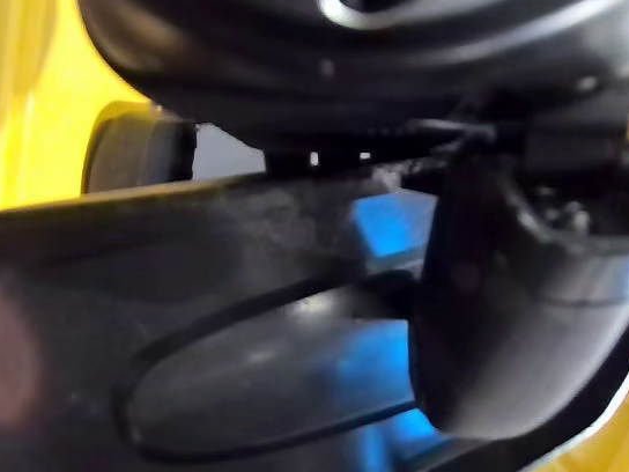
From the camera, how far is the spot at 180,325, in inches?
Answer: Estimated at 2.9 inches.
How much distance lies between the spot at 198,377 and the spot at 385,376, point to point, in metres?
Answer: About 0.047 metres.
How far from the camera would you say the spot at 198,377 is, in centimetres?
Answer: I'd say 7.8 centimetres.
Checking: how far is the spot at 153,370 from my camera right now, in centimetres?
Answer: The spot at 153,370 sits about 7.5 centimetres away.
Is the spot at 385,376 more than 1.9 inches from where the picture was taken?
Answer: Yes.
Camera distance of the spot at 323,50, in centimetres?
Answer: 4.6 centimetres or so.
